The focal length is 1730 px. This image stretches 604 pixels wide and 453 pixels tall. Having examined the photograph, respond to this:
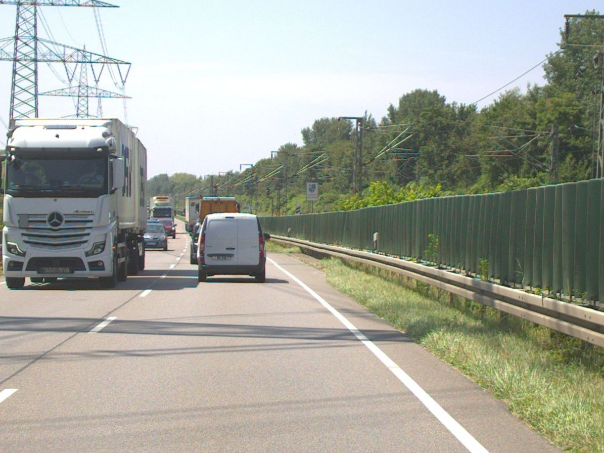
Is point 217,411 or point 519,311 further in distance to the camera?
point 519,311

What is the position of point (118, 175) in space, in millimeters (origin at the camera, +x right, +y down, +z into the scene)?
(-4357, -1204, 40983)

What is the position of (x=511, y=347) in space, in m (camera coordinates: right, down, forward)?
(2.39, 1.36, 19.76)

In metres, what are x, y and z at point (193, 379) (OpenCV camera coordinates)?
(-1.04, 1.47, 16.63)

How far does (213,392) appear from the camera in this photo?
1564 centimetres

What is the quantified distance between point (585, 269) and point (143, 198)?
2725 cm

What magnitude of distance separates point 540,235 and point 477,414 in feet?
25.7

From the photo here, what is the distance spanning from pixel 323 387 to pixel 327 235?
60558 mm

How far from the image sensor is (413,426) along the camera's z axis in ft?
43.1

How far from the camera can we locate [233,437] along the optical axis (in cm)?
1231

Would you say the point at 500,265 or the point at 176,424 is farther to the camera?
the point at 500,265

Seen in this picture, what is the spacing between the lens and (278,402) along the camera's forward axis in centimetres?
1473

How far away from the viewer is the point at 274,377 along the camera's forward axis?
16944 millimetres

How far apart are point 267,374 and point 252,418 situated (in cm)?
387

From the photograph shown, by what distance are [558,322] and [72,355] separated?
5.46 m

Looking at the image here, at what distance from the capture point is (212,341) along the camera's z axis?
71.6ft

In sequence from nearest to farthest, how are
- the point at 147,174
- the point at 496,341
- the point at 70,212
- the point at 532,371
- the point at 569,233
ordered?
the point at 532,371, the point at 569,233, the point at 496,341, the point at 70,212, the point at 147,174

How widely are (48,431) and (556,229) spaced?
9.33 meters

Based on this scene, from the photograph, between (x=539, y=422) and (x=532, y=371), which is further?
(x=532, y=371)

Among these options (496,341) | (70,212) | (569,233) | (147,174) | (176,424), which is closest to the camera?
(176,424)

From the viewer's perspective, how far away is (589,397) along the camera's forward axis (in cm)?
1418

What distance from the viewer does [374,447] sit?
1180cm

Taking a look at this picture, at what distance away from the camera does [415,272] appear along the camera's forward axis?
3516 cm
